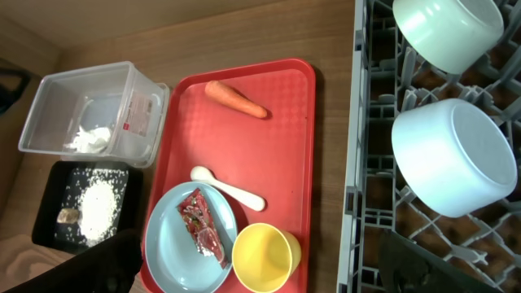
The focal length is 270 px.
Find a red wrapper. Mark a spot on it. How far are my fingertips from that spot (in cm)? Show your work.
Where the fingertips would meet: pixel (257, 242), depth ≈ 9.5 cm
Red wrapper: pixel (194, 211), depth ≈ 44.6 cm
Forward = object depth - fingertip depth = 44.6 - 9.5 = 35.1 cm
Right of the fingertips ≈ -10.7 cm
Down from the fingertips ≈ 7.6 cm
Distance = √(forward² + right² + down²) = √(35.1² + (-10.7)² + 7.6²) = 37.5 cm
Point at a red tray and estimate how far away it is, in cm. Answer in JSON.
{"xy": [256, 150], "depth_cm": 44.1}
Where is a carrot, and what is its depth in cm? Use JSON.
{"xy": [220, 92], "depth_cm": 46.5}
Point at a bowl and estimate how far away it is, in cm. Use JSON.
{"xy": [187, 272], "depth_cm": 43.0}
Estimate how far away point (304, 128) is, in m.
0.417
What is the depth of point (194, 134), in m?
0.506
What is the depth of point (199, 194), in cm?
45.0
